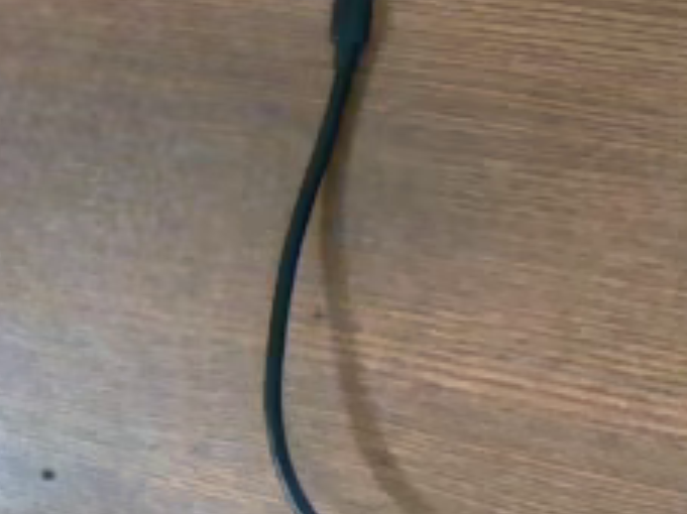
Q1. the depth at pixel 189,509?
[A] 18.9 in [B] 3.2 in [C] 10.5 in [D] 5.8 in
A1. C

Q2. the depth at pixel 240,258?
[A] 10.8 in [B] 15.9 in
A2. A

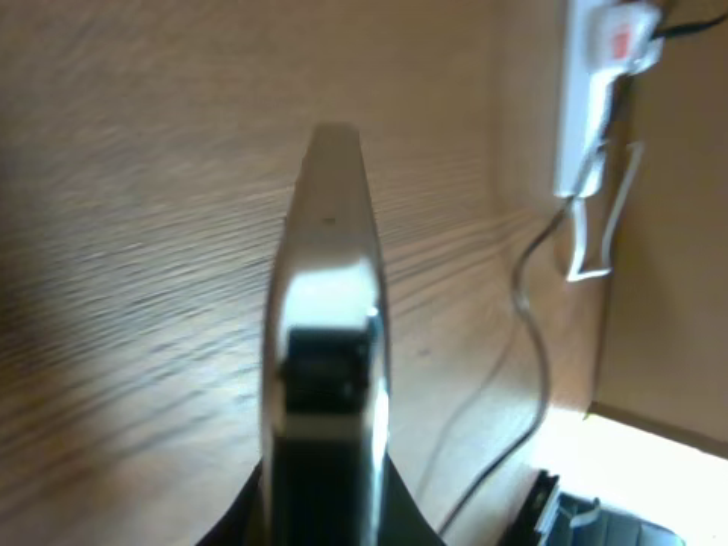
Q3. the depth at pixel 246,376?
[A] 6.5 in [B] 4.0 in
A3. A

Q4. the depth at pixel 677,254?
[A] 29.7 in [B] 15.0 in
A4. A

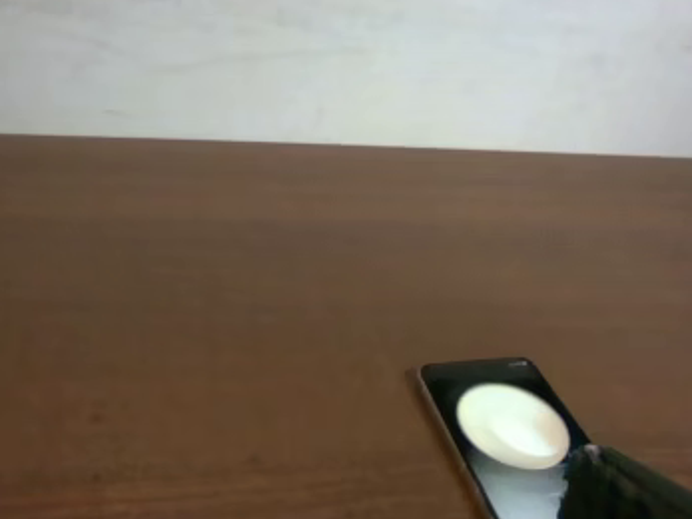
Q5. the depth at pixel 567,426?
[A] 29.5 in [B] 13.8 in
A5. B

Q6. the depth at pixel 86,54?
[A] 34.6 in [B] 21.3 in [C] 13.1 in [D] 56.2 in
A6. B

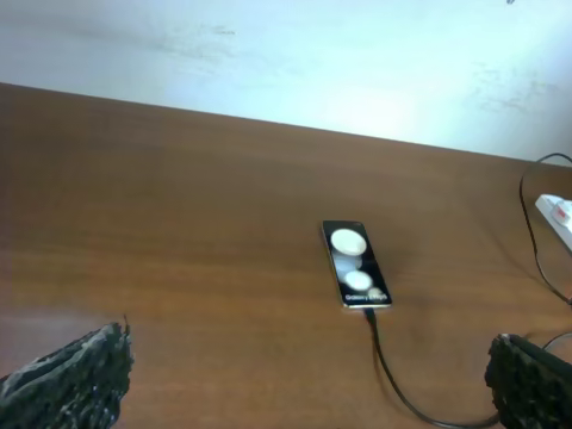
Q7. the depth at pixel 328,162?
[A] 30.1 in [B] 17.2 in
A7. A

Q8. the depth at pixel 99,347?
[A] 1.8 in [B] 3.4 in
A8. B

